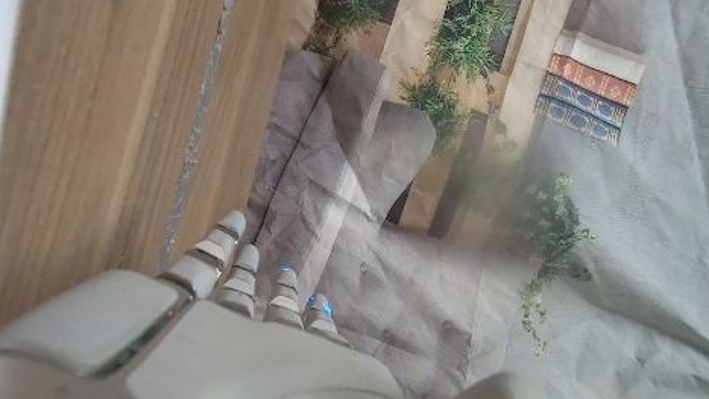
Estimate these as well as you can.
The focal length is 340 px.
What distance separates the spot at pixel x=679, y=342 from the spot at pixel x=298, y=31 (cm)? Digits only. 75.7
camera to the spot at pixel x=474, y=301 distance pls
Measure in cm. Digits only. 55.6
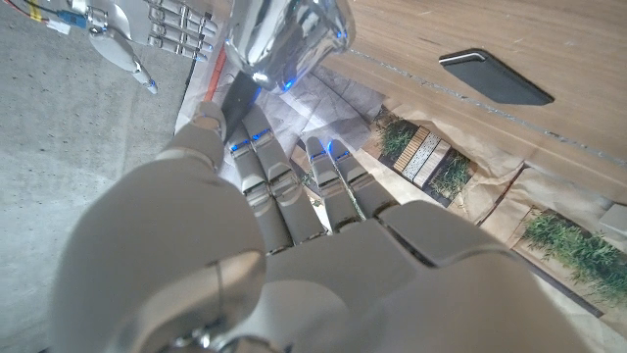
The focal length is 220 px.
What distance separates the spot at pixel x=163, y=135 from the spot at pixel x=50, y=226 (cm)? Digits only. 48.6
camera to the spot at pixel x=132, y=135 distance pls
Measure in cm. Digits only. 87.6
